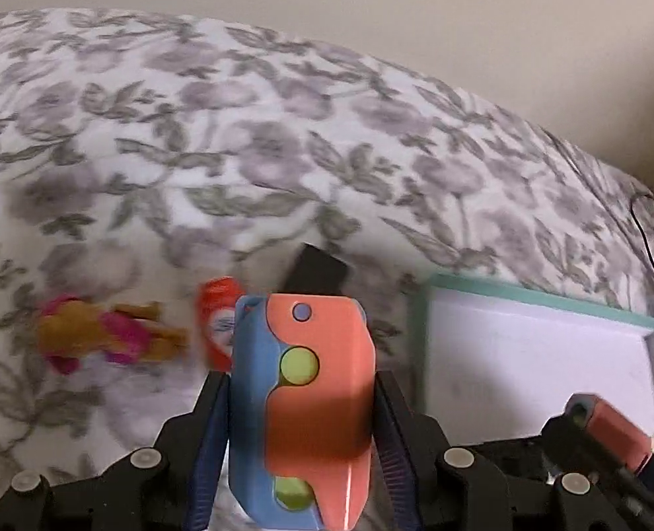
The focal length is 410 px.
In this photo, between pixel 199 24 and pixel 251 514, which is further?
pixel 199 24

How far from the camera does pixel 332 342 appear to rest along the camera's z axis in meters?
0.110

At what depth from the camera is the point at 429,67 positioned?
1.440 feet

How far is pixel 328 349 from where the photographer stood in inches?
4.30

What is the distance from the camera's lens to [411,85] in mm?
398

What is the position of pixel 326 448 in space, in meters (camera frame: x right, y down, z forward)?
(0.000, 0.050, 0.103)

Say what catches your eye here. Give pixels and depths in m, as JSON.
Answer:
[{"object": "floral bedspread", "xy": [35, 142], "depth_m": 0.253}]

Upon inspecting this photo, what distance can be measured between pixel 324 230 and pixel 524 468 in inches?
7.70

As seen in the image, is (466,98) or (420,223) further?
(466,98)

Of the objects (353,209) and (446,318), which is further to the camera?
(353,209)

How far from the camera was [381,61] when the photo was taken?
410 millimetres

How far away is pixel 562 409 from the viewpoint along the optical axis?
0.249 metres

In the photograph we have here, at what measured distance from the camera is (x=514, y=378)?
25.2 centimetres

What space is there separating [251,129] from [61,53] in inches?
9.58

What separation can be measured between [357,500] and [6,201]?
0.934ft

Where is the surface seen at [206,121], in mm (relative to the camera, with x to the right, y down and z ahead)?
(-95, -116, 300)

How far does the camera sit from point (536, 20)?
1.200ft

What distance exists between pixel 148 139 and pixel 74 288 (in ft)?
0.431
